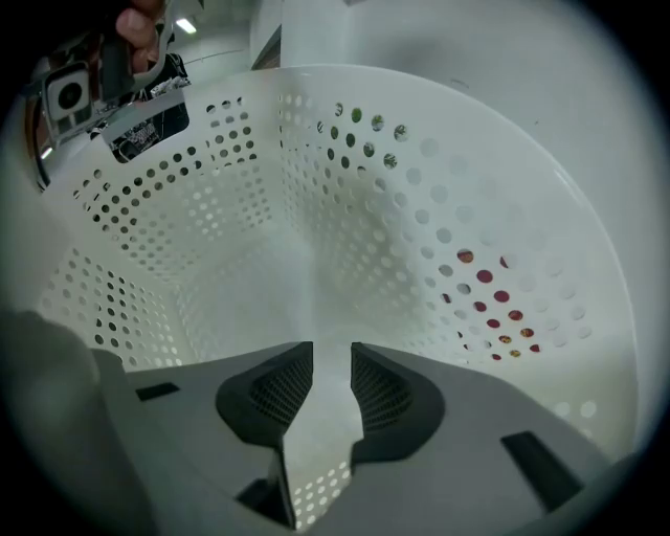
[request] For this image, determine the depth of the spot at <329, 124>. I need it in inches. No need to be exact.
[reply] approximately 3in
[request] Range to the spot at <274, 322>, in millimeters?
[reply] approximately 183mm
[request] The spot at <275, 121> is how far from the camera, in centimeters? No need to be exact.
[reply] approximately 12cm
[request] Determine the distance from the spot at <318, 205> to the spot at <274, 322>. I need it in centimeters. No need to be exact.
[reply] approximately 15cm
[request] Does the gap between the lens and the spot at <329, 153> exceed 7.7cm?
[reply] yes
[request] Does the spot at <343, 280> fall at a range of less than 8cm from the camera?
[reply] no
